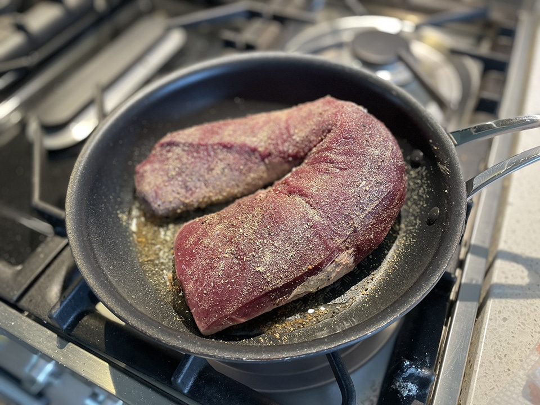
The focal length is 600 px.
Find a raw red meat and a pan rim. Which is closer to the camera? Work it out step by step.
Raw red meat: at (295, 220), depth ≈ 42.6 cm
Pan rim: at (212, 344), depth ≈ 38.0 cm
Comparison: 38.0 < 42.6
Closer to the camera: pan rim
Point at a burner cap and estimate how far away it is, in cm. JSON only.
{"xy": [378, 46], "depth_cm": 60.7}
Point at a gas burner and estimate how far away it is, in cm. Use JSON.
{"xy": [396, 59], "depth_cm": 59.6}
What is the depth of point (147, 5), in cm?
75.0
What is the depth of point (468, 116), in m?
0.578
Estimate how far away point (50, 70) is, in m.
0.657
